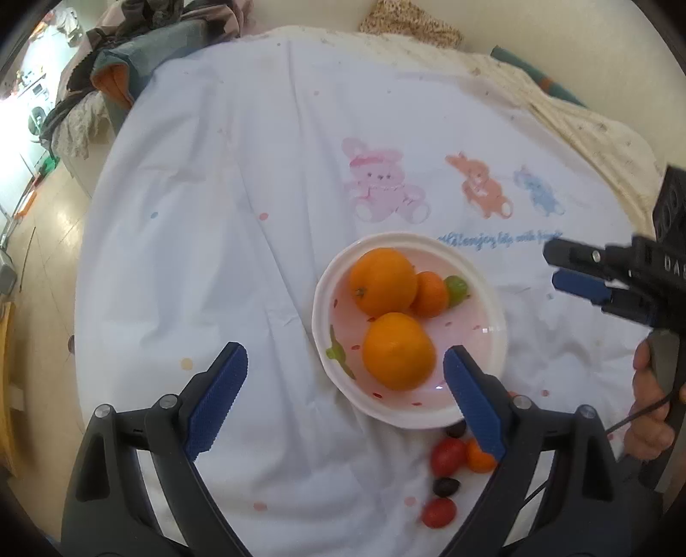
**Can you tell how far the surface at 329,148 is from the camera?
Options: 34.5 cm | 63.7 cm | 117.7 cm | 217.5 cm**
34.5 cm

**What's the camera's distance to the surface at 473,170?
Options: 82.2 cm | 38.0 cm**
38.0 cm

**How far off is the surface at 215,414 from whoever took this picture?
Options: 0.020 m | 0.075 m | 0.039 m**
0.075 m

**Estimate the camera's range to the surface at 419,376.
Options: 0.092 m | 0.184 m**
0.184 m

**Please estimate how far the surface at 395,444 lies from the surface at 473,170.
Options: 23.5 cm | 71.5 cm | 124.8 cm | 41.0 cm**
41.0 cm

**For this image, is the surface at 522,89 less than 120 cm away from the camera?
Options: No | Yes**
Yes

